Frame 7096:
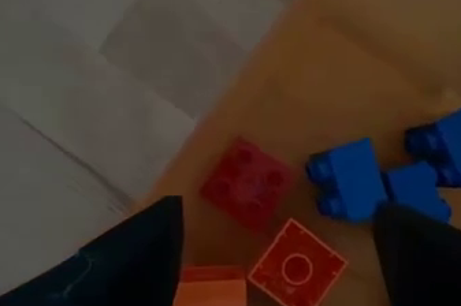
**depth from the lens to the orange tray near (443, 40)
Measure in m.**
Estimated at 0.195 m.

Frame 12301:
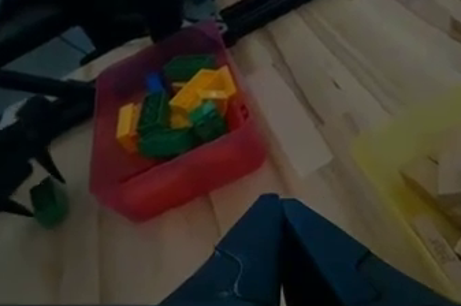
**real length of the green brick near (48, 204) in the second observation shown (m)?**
I'd say 0.059 m.

